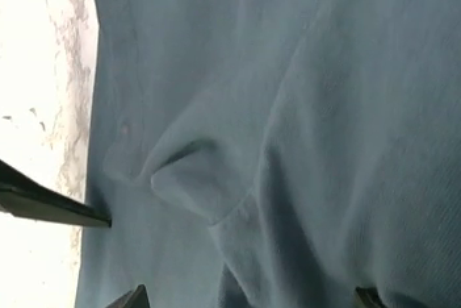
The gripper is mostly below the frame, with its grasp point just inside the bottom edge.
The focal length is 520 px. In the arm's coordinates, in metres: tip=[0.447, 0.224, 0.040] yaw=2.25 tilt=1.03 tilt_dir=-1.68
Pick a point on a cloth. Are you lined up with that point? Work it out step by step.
Cloth: at (344, 100)
Spot straight below the gripper: (294, 288)
Gap right in the picture ≈ 0.015 m
Gap up in the picture ≈ 0.056 m
Picture right, in the arm's axes = (cos(yaw), sin(yaw)) = (cos(2.25), sin(2.25)) = (-0.628, 0.778)
Picture up, in the arm's axes = (-sin(yaw), cos(yaw)) = (-0.778, -0.628)
Move = gap right × picture right + gap up × picture up = 0.015 × (-0.628, 0.778) + 0.056 × (-0.778, -0.628) = (-0.053, -0.023) m
New position = tip + move = (0.447, 0.224) + (-0.053, -0.023) = (0.394, 0.201) m
Length of the move = √((-0.053)² + (-0.023)²) = 0.058 m
Lined up (within 0.02 m)? 0.058 ≥ 0.02, so no
